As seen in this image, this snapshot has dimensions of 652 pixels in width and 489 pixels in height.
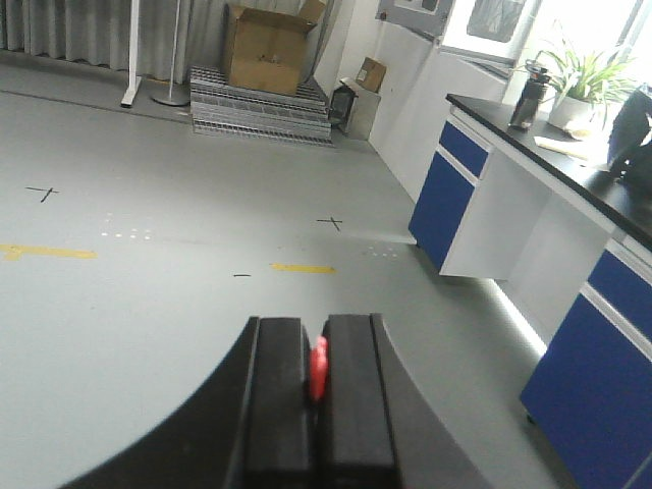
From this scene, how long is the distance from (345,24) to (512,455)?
3291mm

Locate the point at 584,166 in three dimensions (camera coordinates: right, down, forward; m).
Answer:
(0.848, -0.176, 1.596)

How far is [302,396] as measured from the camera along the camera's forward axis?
9.0 cm

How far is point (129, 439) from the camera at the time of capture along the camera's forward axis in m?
1.230

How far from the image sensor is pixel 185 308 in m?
1.697

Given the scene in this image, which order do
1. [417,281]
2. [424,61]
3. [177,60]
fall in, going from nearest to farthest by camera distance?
[417,281]
[424,61]
[177,60]

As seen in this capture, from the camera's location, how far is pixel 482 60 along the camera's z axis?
7.088 ft

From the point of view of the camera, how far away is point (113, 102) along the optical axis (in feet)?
10.545

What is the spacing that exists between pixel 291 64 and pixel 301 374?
3.541m

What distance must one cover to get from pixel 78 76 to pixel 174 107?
0.729m

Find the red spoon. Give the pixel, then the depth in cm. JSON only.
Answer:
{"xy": [318, 370], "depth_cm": 9.7}

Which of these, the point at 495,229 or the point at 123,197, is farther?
the point at 123,197

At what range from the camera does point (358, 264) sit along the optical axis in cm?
220.3

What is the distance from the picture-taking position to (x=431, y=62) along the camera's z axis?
2951 millimetres

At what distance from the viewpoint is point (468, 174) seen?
2.001m

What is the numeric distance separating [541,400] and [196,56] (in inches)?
134.53

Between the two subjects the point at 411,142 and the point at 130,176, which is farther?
the point at 411,142

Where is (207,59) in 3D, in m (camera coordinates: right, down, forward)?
(-0.842, -1.274, 3.946)
